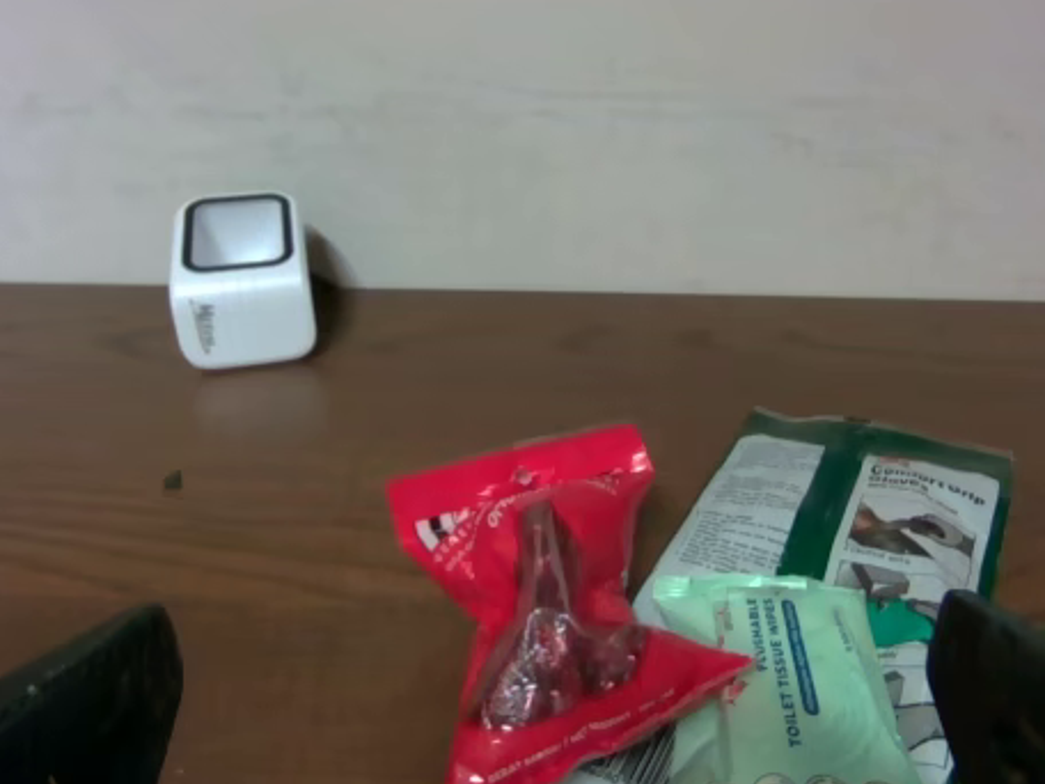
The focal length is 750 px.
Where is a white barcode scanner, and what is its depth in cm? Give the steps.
Location: (241, 278)
Edge pixels: (171, 288), (308, 271)
Span in pixels = sqrt((308 - 171)^2 + (288 - 271)^2) = 138 px
Real span: about 8.4 cm
Distance = focal length * real span / span in pixels = 750 * 8.4 / 138 = 45.7 cm
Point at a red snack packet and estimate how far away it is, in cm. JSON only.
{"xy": [516, 521], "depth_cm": 27.1}
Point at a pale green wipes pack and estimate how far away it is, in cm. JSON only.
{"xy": [787, 743], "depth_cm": 22.3}
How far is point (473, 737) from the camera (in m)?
0.231
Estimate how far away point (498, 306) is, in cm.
58.8
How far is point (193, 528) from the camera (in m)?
0.367
